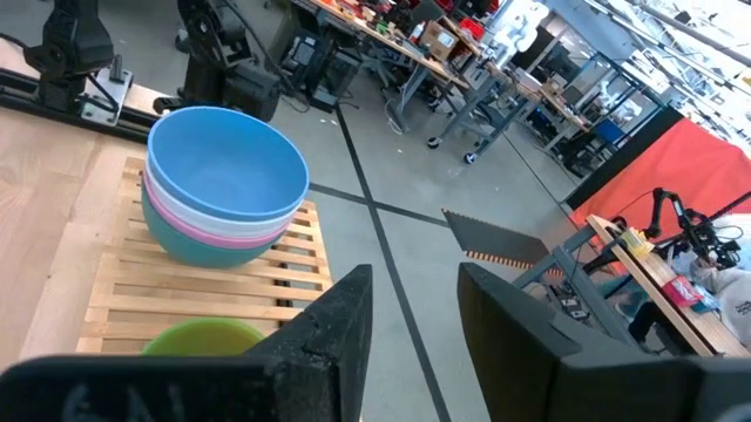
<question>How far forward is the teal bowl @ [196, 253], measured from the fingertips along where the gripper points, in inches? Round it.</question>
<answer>9 in</answer>
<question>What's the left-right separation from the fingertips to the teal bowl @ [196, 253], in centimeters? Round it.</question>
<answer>left: 18 cm</answer>
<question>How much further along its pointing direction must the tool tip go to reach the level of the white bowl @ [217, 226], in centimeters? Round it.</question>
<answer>21 cm</answer>
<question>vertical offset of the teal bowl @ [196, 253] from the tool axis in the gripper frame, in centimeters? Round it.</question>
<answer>down: 10 cm</answer>
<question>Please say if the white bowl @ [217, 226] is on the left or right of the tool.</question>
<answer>left</answer>
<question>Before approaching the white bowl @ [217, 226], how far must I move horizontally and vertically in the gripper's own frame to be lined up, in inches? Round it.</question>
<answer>left: 6 in and down: 3 in</answer>
